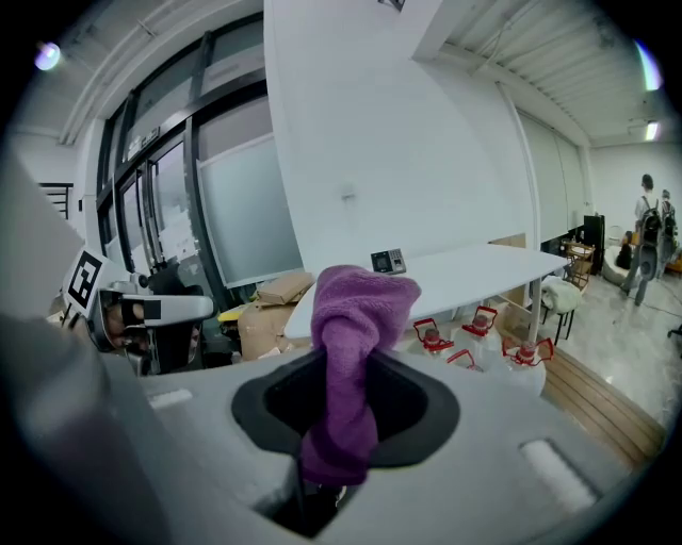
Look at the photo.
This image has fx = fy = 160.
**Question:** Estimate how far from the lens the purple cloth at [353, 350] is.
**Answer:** 93 millimetres

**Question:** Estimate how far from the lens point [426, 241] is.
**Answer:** 1042 millimetres

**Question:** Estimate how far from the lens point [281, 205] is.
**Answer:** 1261 millimetres

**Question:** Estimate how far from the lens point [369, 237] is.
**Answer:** 1024 millimetres

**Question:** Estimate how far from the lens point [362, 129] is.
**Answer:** 852 millimetres

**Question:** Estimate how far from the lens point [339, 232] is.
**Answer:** 1009 millimetres

